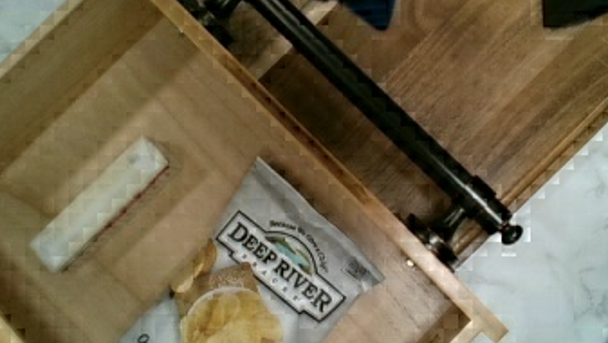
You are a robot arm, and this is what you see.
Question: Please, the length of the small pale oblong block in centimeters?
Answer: 11.7

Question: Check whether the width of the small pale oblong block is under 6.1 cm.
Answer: Yes

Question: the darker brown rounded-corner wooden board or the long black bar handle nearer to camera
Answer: long black bar handle

